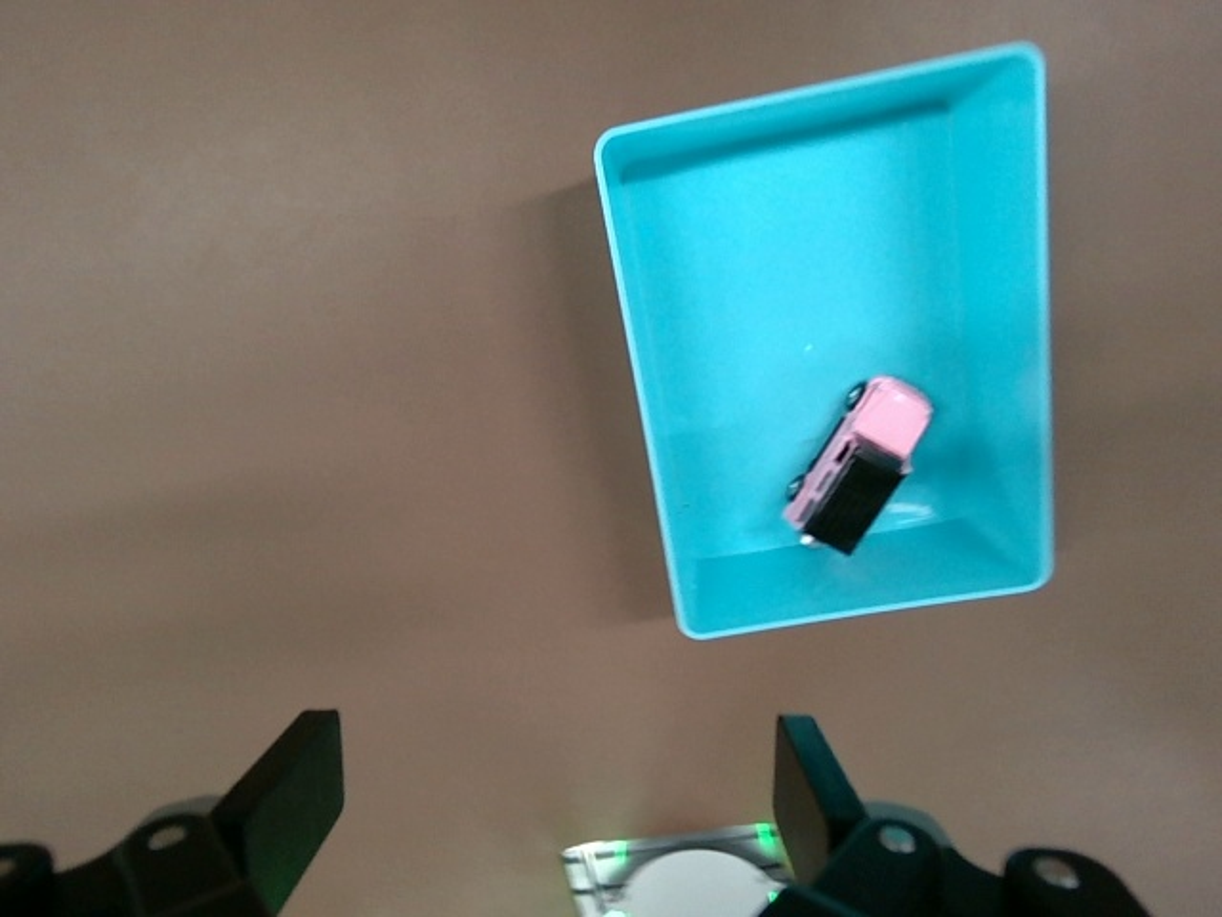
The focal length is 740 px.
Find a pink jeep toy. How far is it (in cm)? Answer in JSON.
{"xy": [863, 463], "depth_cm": 47.9}
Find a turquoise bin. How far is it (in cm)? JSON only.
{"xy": [816, 239], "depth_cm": 51.1}
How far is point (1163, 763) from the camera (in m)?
0.628
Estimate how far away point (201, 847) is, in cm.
10.4
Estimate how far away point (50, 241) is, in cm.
53.4
